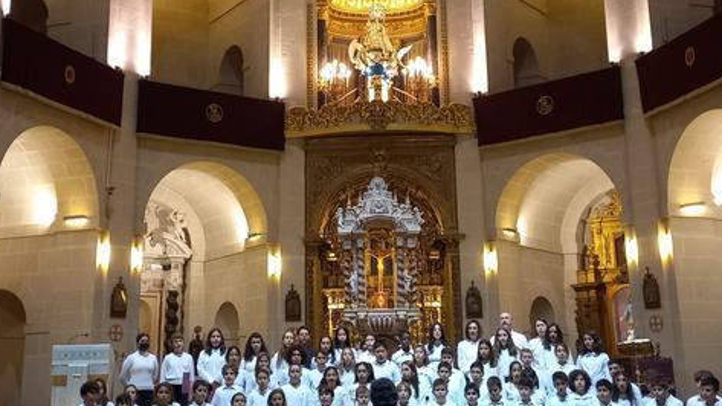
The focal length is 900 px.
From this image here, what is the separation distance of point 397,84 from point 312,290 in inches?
213

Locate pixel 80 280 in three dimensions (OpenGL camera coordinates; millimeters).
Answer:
(-5443, -1487, -17729)

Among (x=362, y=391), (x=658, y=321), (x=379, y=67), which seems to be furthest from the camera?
(x=379, y=67)

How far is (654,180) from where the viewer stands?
17.9 metres

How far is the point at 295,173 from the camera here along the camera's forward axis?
20620mm

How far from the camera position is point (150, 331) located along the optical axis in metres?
22.1

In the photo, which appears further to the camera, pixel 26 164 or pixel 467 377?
pixel 26 164

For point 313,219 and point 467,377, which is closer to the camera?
point 467,377

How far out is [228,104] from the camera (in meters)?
20.0

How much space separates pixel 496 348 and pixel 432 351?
1.76 meters

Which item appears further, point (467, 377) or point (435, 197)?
point (435, 197)

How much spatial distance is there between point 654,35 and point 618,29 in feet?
2.84

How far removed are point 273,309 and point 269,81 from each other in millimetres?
5300

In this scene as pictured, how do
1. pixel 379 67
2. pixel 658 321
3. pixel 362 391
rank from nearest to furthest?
pixel 362 391 → pixel 658 321 → pixel 379 67

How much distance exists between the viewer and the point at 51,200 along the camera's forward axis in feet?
61.7

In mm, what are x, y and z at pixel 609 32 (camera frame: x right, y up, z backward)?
(5365, 3668, -19222)

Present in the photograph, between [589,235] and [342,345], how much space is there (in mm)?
10728

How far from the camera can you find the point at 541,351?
45.1 ft

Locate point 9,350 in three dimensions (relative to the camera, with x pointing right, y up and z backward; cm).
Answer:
(-705, -295, -1845)

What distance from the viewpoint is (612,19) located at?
19.1 meters

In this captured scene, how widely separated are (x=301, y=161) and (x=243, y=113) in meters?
1.72

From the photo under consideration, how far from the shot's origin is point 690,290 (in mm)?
17157

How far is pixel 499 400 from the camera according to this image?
10.5m
